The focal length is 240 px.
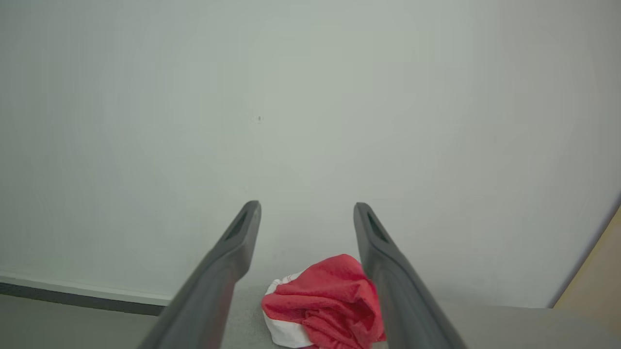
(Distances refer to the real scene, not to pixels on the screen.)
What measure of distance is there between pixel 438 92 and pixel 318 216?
443 millimetres

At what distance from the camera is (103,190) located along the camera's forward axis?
1.725ft

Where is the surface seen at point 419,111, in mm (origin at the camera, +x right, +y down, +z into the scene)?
(281, -207, 591)

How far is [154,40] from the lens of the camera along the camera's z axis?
1.481 ft

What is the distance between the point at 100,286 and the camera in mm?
601

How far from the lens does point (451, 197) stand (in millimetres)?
695

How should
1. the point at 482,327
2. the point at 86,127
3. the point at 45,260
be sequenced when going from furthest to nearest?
the point at 45,260 → the point at 86,127 → the point at 482,327

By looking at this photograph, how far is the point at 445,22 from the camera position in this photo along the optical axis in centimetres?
52.8

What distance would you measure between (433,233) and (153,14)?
0.885 m

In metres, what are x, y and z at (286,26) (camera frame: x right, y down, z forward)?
(-0.044, -0.347, 0.483)

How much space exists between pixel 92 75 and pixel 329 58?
48.5 cm

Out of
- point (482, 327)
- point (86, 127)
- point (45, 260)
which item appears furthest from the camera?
point (45, 260)

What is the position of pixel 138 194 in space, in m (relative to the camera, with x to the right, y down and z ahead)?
(-0.396, 0.002, 0.543)

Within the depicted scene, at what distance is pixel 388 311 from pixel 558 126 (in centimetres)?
98.0

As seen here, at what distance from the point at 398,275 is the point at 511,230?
98.2 centimetres

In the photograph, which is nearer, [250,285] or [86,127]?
[86,127]

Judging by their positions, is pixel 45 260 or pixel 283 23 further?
pixel 45 260

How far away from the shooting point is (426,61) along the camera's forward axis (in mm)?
552

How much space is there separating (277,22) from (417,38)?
12.63 inches

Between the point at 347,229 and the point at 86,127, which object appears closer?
the point at 86,127

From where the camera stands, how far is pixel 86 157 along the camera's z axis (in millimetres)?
498

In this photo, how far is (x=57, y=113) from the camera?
460mm

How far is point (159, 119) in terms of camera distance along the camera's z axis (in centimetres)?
50.1
